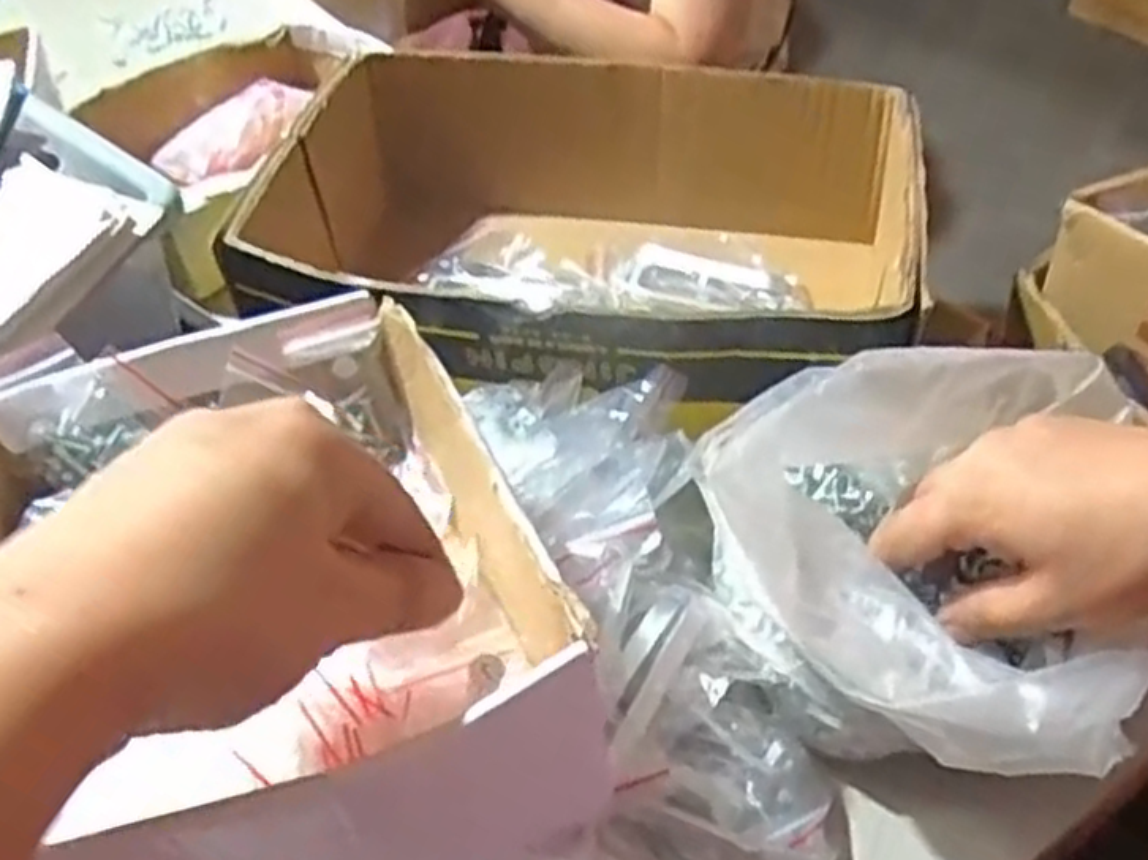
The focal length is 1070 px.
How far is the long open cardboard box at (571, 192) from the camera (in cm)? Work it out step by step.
Opposite edges: (215, 241), (928, 290)
Real size ≈ 41.3 cm
Size in pixels = √((928 - 215)² + (290 - 241)²) = 715 px
Depth = focal length · real size / size in pixels = 1070 · 41.3 / 715 = 61.8 cm
